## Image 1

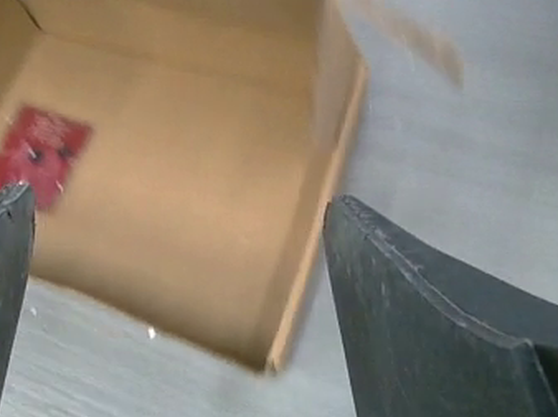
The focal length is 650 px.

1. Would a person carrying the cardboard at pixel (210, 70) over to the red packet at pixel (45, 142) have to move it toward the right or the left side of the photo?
left
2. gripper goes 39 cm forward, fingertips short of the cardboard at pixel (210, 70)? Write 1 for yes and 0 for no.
0
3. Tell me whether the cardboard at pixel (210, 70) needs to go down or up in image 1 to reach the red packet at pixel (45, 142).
down
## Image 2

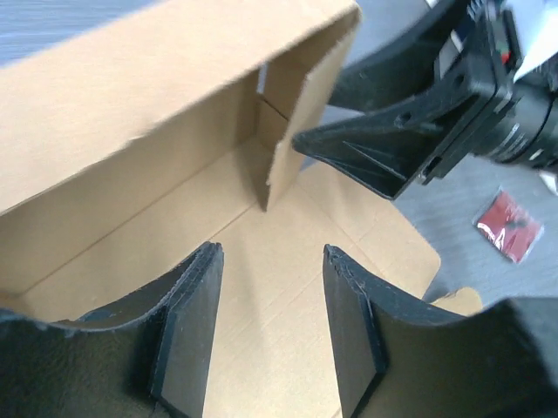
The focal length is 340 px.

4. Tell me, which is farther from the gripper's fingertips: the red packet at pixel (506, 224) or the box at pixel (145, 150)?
red packet
